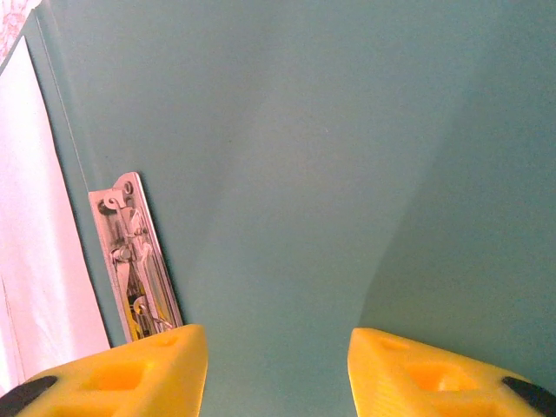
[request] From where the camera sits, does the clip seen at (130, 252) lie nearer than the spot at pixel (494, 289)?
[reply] nope
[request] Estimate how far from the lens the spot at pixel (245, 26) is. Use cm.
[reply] Around 9.8 centimeters.
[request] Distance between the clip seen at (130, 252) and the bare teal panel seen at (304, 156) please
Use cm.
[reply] My estimate is 9.9 centimeters.
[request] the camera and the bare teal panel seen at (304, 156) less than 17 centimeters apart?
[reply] yep
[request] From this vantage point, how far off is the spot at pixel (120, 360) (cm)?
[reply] 7.1 centimeters, roughly.
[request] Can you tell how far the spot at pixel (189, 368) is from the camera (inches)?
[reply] I'd say 3.1 inches.
